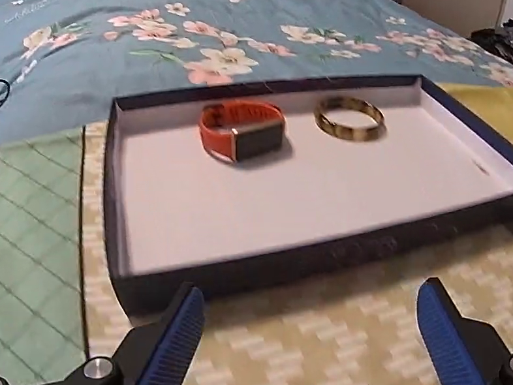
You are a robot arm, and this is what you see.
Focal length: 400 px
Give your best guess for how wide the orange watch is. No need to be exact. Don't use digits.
six centimetres

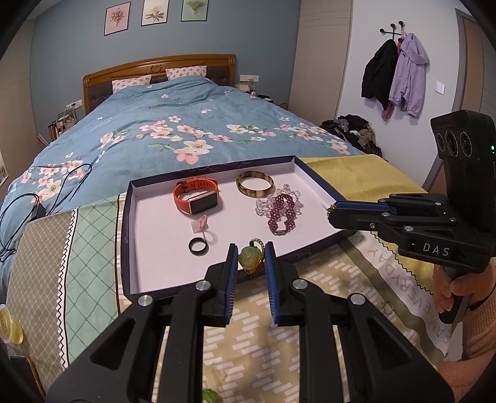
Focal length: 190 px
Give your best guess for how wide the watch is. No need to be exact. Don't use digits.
six centimetres

